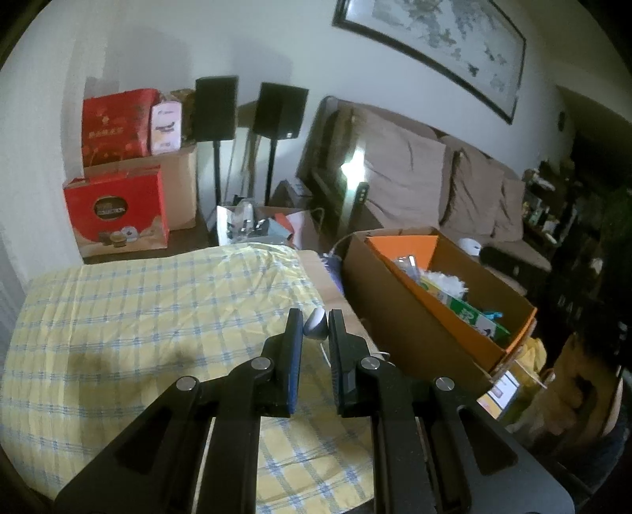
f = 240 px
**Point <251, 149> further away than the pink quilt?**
I can't answer that: there isn't a pink quilt in the photo.

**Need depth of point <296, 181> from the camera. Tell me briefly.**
Roughly 112.7 cm.

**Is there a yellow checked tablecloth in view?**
yes

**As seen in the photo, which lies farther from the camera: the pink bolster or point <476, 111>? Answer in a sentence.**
I can't spot any pink bolster.

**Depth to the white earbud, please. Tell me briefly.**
11.5 cm.

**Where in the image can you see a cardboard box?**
<399, 336>

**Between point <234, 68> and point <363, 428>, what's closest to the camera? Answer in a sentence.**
That would be point <363, 428>.

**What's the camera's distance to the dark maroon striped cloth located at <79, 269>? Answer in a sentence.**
There isn't a dark maroon striped cloth in this view.

